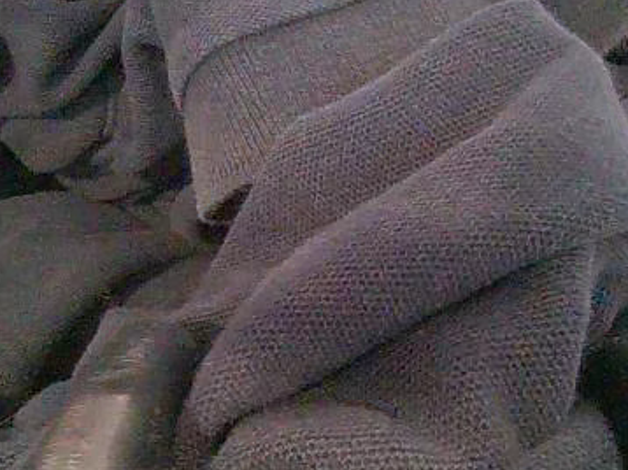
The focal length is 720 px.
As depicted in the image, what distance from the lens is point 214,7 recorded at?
11.7 centimetres

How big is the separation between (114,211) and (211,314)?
7.3 centimetres

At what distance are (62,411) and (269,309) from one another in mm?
25

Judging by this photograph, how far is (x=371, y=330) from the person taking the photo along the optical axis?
8.0cm

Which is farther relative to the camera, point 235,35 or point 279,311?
point 235,35

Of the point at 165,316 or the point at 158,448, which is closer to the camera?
the point at 158,448

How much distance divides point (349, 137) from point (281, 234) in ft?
0.052

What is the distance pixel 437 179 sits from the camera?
8.3 cm

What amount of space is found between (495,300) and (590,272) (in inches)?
0.47

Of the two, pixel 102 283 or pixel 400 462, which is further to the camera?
pixel 102 283

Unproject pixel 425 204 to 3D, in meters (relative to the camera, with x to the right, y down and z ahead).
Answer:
(0.013, -0.003, 0.081)

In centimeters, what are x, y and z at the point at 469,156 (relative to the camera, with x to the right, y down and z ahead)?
(1.8, -0.9, 8.3)

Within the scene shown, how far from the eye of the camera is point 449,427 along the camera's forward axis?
74 mm

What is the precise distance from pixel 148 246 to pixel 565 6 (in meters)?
0.091

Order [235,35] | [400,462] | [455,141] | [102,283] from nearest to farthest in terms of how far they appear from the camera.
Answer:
[400,462] → [455,141] → [235,35] → [102,283]

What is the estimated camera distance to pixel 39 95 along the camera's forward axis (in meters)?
0.153

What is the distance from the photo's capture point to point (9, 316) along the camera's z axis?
0.138 m

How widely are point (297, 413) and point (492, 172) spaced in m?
0.035

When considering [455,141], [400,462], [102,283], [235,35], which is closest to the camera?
[400,462]

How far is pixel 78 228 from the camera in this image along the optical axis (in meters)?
0.156

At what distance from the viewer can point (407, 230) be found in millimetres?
80

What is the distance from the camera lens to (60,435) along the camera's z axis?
0.226 feet

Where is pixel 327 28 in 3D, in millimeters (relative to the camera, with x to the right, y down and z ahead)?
(2, -32, 115)
